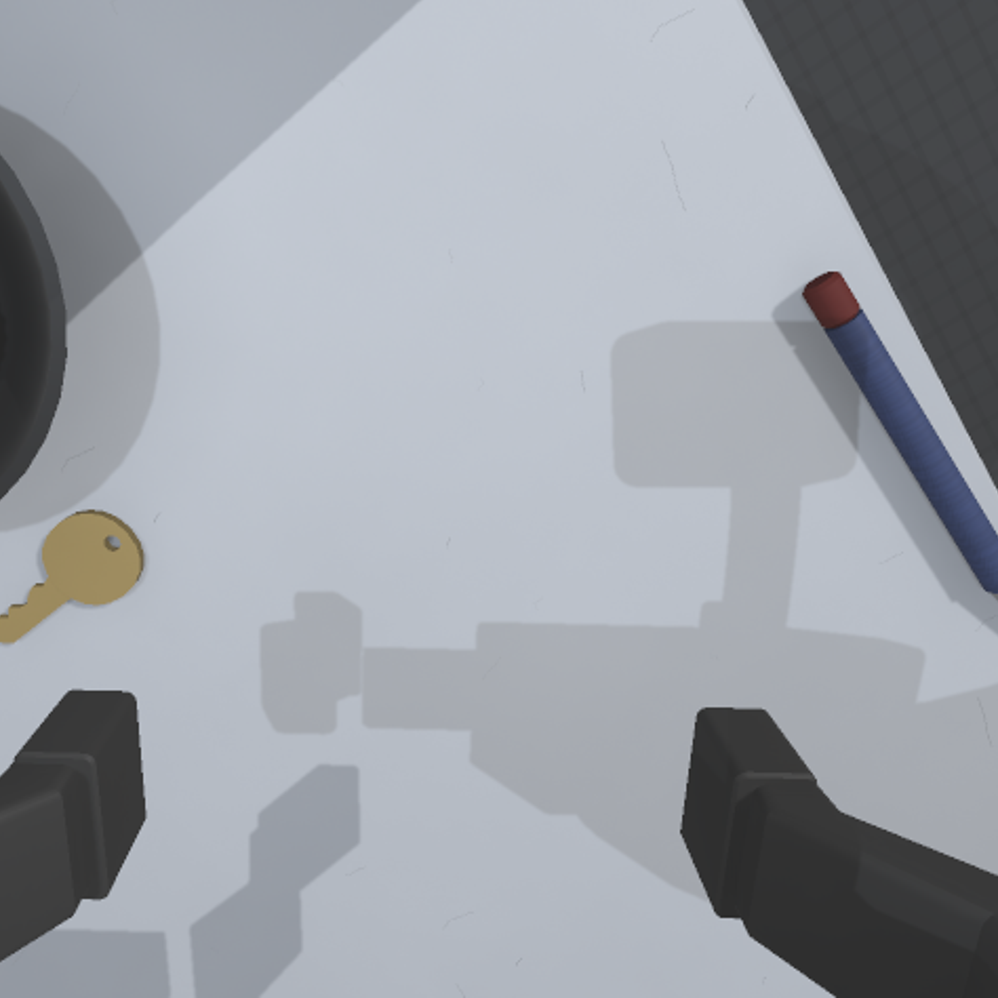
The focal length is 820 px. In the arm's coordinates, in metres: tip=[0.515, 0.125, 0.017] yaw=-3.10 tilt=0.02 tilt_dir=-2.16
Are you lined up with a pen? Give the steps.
Pen: pixel (916, 441)
Where the gripper would land: (415, 582)
Offset right in the image ≈ 0.111 m
Offset up in the image ≈ 0.039 m
Image right, in the arm's axes = (cos(yaw), sin(yaw)) = (cos(-3.10), sin(-3.10)) = (-0.999, -0.042)
Image up, in the arm's axes = (-sin(yaw), cos(yaw)) = (0.042, -0.999)
Move = offset right * image right + offset up * image up = 0.111 * (-0.999, -0.042) + 0.039 * (0.042, -0.999) = (-0.109, -0.044) m
New position = tip + move = (0.515, 0.125) + (-0.109, -0.044) = (0.406, 0.081) m
Distance to move = sqrt((-0.109)^2 + (-0.044)^2) = 0.118 m
Lined up (within 0.02 m)? 0.118 >= 0.02, so no
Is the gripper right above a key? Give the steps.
Key: pixel (76, 569)
Where the gripper would land: (415, 582)
Offset right in the image ≈ -0.083 m
Offset up in the image ≈ 0.002 m
Image right, in the arm's axes = (cos(yaw), sin(yaw)) = (cos(-3.10), sin(-3.10)) = (-0.999, -0.042)
Image up, in the arm's axes = (-sin(yaw), cos(yaw)) = (0.042, -0.999)
Move = offset right * image right + offset up * image up = -0.083 * (-0.999, -0.042) + 0.002 * (0.042, -0.999) = (0.083, 0.001) m
New position = tip + move = (0.515, 0.125) + (0.083, 0.001) = (0.598, 0.126) m
Distance to move = sqrt(0.083^2 + 0.001^2) = 0.083 m
Lined up (within 0.02 m)? 0.083 >= 0.02, so no
